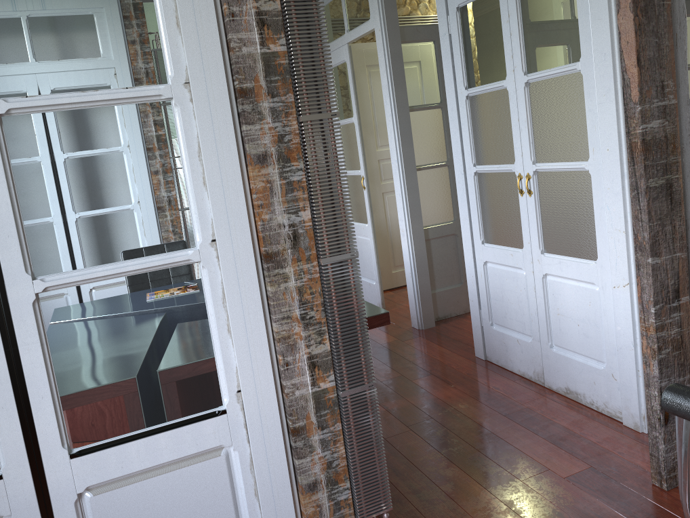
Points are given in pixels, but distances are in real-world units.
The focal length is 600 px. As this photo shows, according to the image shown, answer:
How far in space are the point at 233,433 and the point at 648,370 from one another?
1.49m

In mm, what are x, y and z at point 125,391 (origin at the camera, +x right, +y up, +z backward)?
(-571, -344, -1585)

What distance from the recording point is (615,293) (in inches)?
103

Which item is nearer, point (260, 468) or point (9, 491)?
point (9, 491)

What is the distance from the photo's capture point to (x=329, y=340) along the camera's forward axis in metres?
1.76

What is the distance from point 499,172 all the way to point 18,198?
7.96 ft

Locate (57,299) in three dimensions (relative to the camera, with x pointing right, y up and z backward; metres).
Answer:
(-0.71, -0.10, -1.49)

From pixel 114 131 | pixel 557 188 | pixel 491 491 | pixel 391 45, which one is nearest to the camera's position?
pixel 114 131

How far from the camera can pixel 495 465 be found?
2562mm

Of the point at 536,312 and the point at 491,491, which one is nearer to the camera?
the point at 491,491

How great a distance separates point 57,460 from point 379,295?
361 centimetres

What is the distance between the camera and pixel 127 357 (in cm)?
158

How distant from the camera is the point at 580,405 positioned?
2.97m

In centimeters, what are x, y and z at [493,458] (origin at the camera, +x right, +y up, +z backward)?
(63, -85, -261)

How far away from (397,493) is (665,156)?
63.8 inches

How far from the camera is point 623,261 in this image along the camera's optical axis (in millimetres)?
2528

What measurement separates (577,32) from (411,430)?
197 cm

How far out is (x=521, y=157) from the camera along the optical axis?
300cm

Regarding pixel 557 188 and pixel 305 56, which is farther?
pixel 557 188

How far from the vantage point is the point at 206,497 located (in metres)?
1.70

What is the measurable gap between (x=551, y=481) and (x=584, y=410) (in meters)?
0.63

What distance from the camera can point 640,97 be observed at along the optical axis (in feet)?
6.48

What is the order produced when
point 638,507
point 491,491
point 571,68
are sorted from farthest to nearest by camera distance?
point 571,68 > point 491,491 > point 638,507
